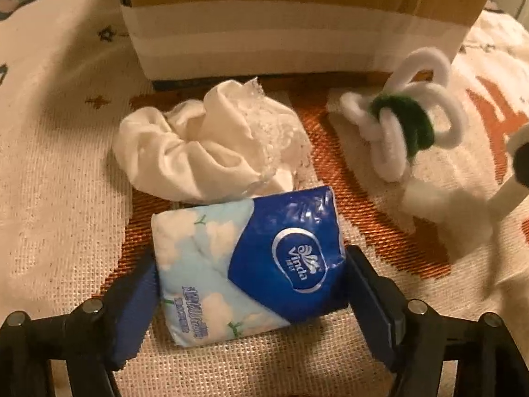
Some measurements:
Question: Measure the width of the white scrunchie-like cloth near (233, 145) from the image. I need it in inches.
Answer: ~1.7 inches

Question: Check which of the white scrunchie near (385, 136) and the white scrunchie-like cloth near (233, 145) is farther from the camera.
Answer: the white scrunchie

